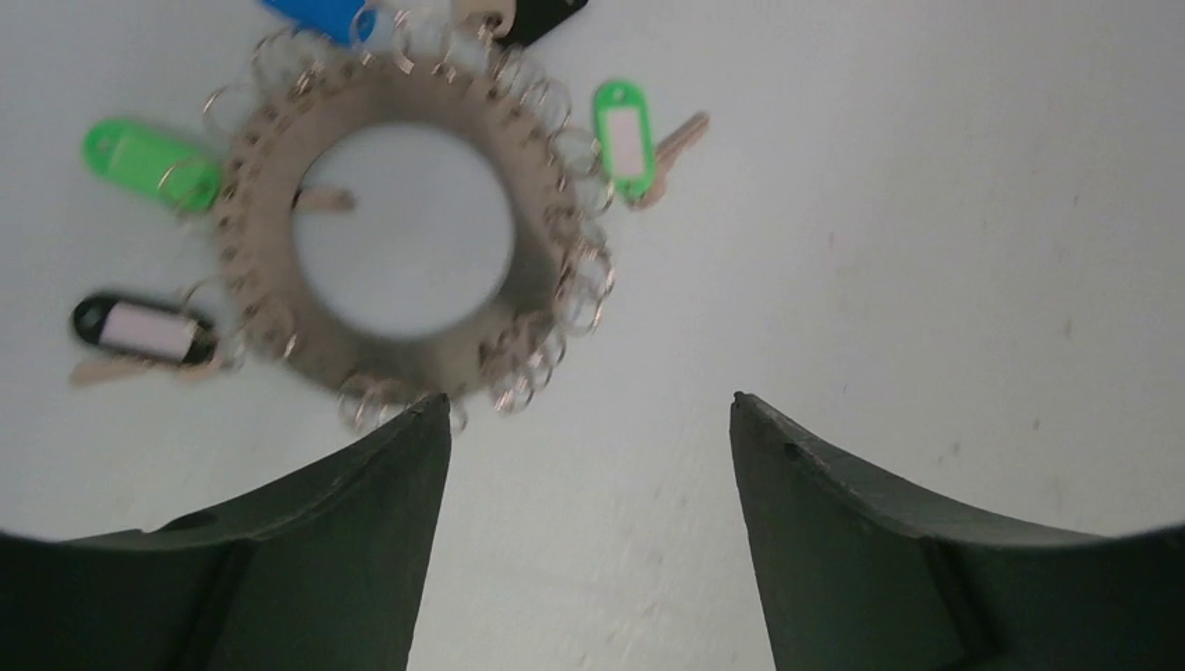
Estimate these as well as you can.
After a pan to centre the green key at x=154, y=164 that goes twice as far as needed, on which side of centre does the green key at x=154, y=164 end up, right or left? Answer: right
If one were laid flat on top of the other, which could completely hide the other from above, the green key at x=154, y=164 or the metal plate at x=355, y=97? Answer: the metal plate
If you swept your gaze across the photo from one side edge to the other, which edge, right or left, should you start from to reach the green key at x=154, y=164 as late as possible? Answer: right
